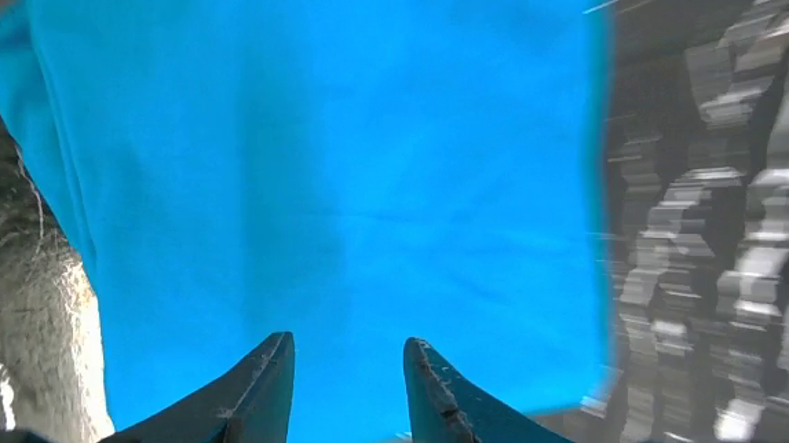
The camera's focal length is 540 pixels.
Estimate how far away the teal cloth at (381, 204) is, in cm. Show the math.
Real span ≈ 22.1 cm
Endpoints: (50, 204), (601, 204)
Span in the image = 601 − 50 = 551 px
Distance = focal length × real span ÷ span in the image = 540 × 22.1 ÷ 551 = 21.7 cm
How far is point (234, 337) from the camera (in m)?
0.199
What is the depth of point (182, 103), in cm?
18.4
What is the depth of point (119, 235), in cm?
18.9
